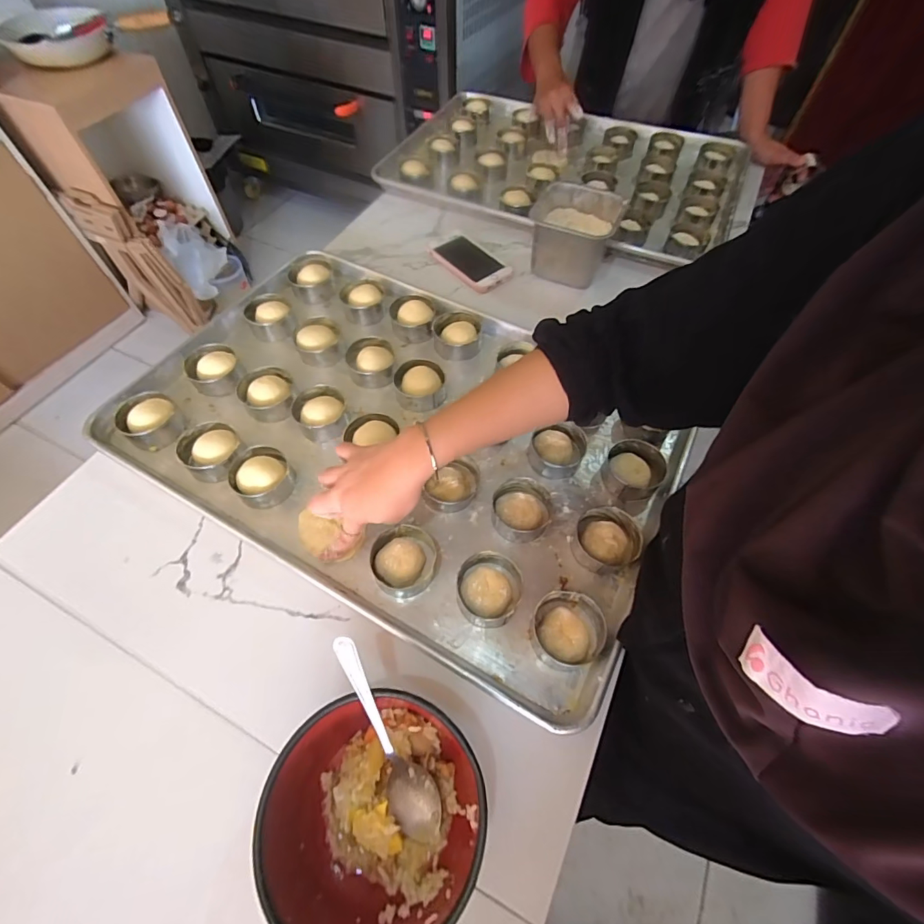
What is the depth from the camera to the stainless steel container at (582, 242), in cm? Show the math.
Edges: (575, 183), (575, 289)
Physical size across the view ≈ 15.5 cm
Size in pixels = 289 − 183 = 106 px
Focal length ≈ 450 px
Depth = focal length × physical size ÷ size in pixels = 450 × 15.5 ÷ 106 = 65.8 cm
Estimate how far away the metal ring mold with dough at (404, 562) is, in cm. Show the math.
Edges: (404, 524), (404, 600)
Physical size across the view ≈ 7.5 cm
Size in pixels = 600 − 524 = 76 px
Depth = focal length × physical size ÷ size in pixels = 450 × 7.5 ÷ 76 = 44.4 cm
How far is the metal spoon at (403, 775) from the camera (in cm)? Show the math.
Edges: (351, 639), (424, 843)
Physical size across the view ≈ 15.8 cm
Size in pixels = √((424 − 351)² + (843 − 639)²) = 217 px
Depth = focal length × physical size ÷ size in pixels = 450 × 15.8 ÷ 217 = 32.8 cm
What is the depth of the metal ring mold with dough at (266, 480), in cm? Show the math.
Edges: (227, 477), (295, 477)
Physical size across the view ≈ 7.3 cm
Size in pixels = 295 − 227 = 68 px
Depth = focal length × physical size ÷ size in pixels = 450 × 7.3 ÷ 68 = 48.3 cm
